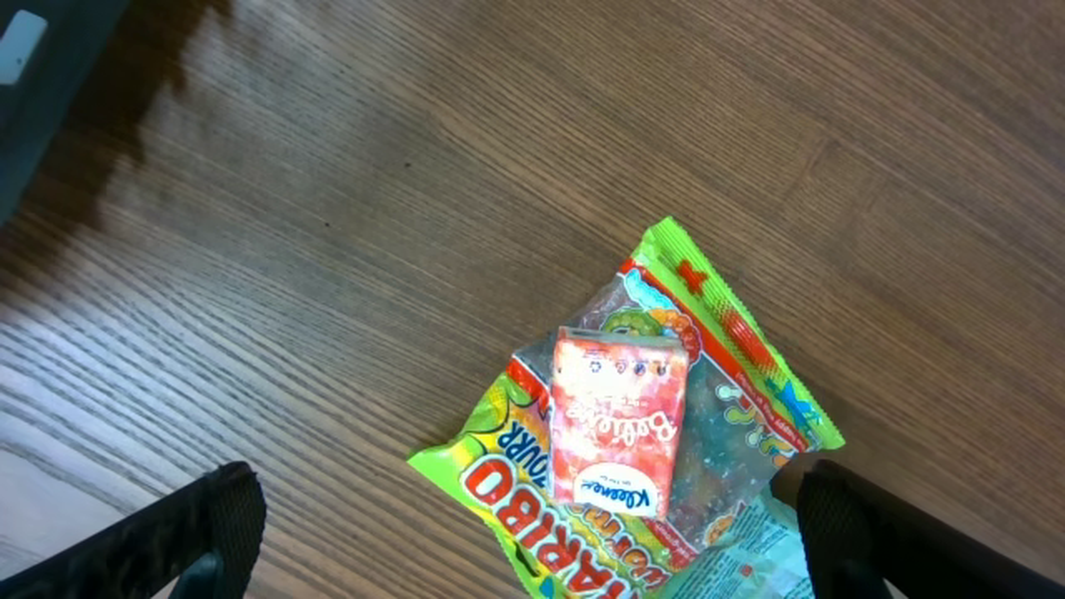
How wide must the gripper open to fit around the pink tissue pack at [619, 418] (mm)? 51
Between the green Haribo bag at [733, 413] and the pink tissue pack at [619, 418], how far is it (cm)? 6.0
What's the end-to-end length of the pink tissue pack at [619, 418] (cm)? 7.2
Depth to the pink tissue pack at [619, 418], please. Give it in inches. 8.3
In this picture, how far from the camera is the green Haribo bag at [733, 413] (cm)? 23.7
